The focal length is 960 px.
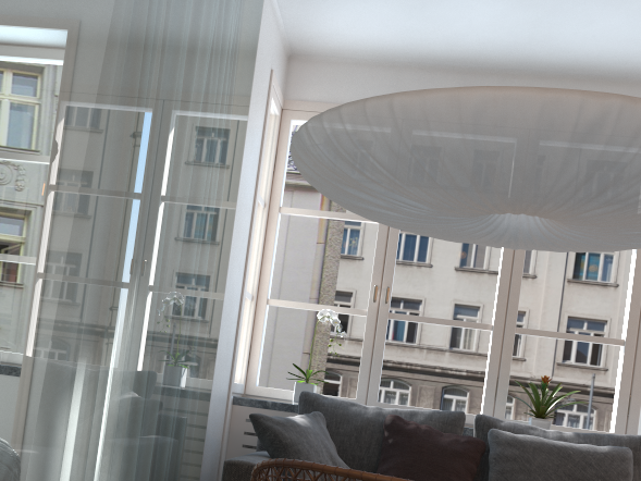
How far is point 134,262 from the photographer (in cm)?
300

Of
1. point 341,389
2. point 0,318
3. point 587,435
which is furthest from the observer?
point 341,389

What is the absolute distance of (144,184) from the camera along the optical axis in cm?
303

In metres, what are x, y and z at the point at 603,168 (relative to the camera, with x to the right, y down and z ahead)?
(0.70, -0.17, 2.54)

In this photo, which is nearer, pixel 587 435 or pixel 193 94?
pixel 193 94

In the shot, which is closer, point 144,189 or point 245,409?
point 144,189

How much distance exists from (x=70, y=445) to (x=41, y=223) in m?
0.68

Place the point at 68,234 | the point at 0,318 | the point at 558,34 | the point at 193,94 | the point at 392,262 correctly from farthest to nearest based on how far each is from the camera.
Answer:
the point at 392,262
the point at 558,34
the point at 193,94
the point at 68,234
the point at 0,318

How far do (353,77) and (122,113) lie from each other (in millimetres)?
3060

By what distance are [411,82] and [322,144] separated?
291 centimetres

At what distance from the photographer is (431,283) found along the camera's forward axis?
2423 inches

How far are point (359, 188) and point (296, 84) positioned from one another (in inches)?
112

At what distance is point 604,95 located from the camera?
2.42 metres

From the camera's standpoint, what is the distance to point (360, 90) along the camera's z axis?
5.66 m

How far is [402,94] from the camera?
2564 millimetres

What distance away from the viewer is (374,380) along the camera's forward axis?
5.35m

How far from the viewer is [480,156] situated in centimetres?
257

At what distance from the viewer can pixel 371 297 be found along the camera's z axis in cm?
544

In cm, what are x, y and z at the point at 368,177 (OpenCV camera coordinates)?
(14, -18, 286)

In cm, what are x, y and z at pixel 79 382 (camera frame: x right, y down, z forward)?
(-66, 39, 258)

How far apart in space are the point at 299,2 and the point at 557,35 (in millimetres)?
1284

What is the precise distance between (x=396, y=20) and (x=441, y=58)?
54 cm
